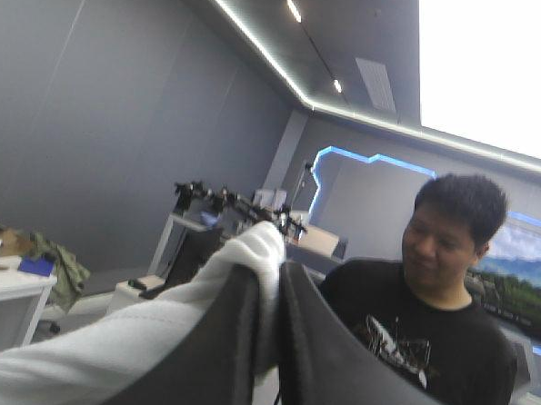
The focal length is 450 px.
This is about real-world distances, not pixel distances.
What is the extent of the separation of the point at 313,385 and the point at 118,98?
366.7cm

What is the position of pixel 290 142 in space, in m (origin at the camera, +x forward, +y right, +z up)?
(6.694, 0.300, 0.908)

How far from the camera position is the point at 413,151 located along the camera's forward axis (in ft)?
20.458

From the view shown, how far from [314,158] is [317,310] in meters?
6.545

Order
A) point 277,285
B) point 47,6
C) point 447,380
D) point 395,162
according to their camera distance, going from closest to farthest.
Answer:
1. point 277,285
2. point 447,380
3. point 47,6
4. point 395,162

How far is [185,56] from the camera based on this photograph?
3.988 m

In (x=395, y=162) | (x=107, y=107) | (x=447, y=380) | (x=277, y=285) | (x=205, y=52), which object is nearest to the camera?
(x=277, y=285)

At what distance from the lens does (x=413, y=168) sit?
6221mm

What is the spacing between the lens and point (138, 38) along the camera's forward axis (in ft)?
11.134

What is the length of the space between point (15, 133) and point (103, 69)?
77.6cm

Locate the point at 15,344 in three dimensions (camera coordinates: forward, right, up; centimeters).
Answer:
(257.6, -143.5, -79.6)

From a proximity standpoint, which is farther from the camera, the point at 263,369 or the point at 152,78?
the point at 152,78

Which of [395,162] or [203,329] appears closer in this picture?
[203,329]

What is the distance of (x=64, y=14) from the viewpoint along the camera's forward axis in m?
2.757

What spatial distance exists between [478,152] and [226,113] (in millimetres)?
3132

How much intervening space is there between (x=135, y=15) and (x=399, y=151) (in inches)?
163.91

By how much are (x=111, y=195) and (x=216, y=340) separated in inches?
155.31

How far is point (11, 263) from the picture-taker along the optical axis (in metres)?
2.414

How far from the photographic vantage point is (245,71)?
16.587ft

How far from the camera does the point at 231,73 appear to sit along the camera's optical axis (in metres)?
4.786

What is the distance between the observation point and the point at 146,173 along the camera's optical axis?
13.485 feet

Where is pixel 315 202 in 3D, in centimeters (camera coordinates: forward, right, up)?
(649.9, 65.6, 0.8)

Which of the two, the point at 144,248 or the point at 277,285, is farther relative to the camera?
the point at 144,248
